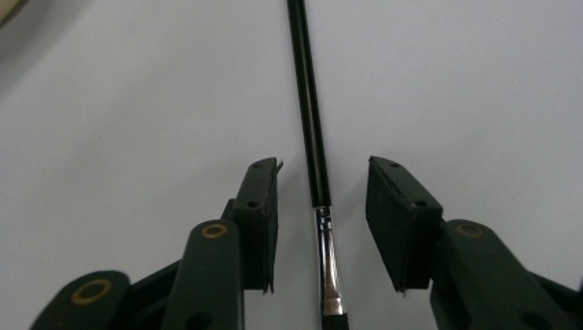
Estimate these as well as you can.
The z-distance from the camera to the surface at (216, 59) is 128 millimeters.
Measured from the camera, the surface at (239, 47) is 128 millimeters away.
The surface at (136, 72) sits 130 millimeters from the camera.
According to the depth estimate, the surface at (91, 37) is 132 millimeters from the camera.
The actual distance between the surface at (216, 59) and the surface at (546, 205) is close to 145 millimeters.
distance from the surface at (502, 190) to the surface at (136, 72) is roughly 159 millimeters
